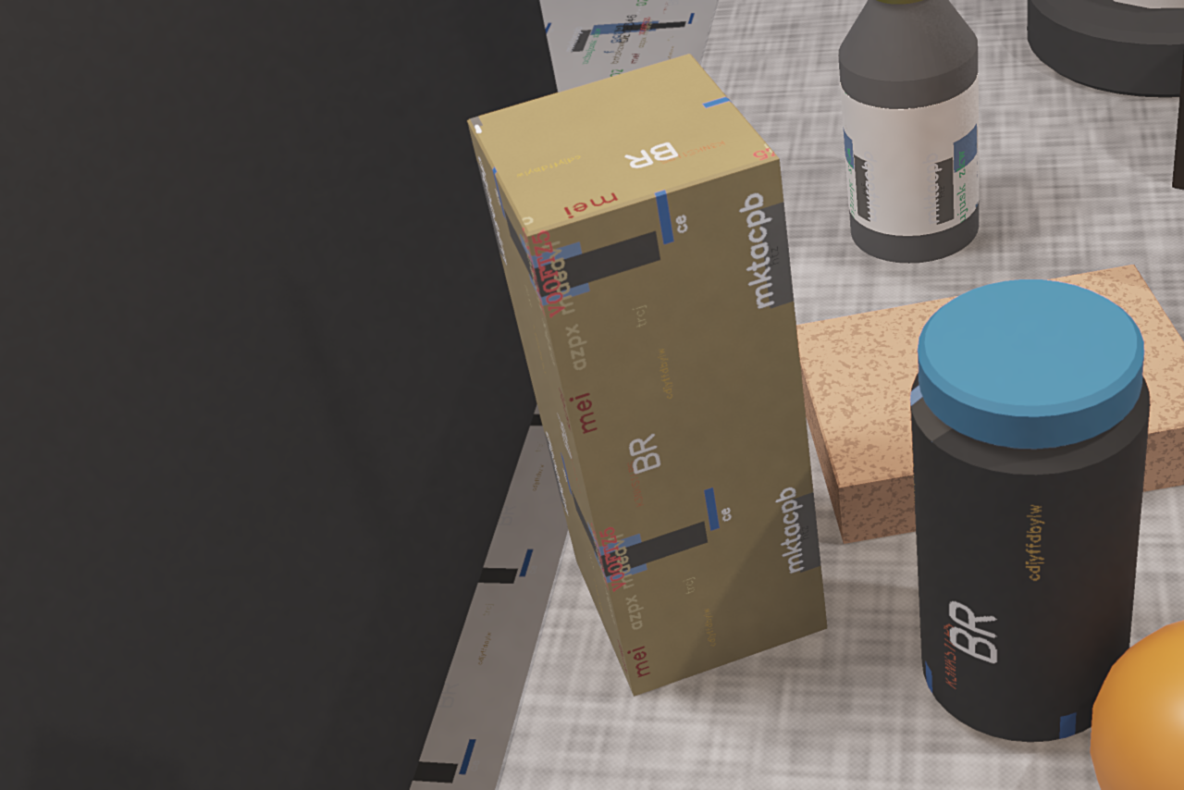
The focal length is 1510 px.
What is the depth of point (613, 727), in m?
0.507
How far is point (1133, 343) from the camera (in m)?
0.401
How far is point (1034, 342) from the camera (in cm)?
40.8
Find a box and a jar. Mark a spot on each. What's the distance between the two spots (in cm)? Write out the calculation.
Box: at (662, 361), depth ≈ 43.4 cm
Jar: at (1027, 502), depth ≈ 40.5 cm
Gap across the image ≈ 10.3 cm
Depth gap = 43.4 - 40.5 = 2.9 cm
Total distance = √(gap across the image² + depth gap²) = √(10.3² + 2.9²) = 10.7 cm
